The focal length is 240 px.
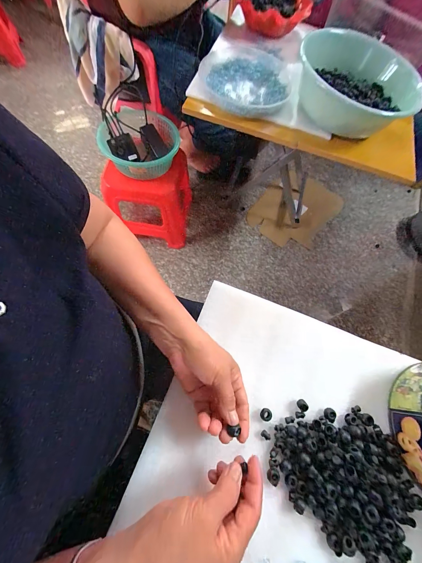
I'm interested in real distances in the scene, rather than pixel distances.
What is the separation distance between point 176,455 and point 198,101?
743mm

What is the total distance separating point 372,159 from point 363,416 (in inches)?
27.04

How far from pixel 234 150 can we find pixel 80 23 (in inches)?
23.24

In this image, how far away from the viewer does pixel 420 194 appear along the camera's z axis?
1336mm

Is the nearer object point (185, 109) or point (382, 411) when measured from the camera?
point (382, 411)

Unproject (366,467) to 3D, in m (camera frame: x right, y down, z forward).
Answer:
(0.185, 0.222, 0.279)

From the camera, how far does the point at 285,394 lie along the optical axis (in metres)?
0.341

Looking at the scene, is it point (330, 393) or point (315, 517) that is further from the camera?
point (330, 393)

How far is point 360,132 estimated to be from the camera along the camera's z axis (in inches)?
22.83

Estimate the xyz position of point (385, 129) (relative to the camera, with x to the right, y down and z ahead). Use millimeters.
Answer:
(442, -383, 595)

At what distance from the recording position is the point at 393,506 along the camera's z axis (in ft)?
0.883

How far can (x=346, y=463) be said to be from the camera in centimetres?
28.0

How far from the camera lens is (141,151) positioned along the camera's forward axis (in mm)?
835

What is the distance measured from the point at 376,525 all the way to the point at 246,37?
122.9 centimetres

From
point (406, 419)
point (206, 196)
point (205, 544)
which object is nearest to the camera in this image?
point (205, 544)

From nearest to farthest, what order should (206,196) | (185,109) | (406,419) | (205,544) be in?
(205,544)
(406,419)
(185,109)
(206,196)

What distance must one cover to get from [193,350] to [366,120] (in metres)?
0.639

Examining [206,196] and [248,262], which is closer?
[248,262]

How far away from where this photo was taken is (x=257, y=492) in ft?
0.764

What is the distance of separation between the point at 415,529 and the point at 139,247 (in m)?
0.504

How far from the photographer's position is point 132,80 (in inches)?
30.97

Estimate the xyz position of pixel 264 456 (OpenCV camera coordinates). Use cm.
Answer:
(6.9, 22.7, 30.5)

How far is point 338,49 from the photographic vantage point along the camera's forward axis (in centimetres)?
66.9
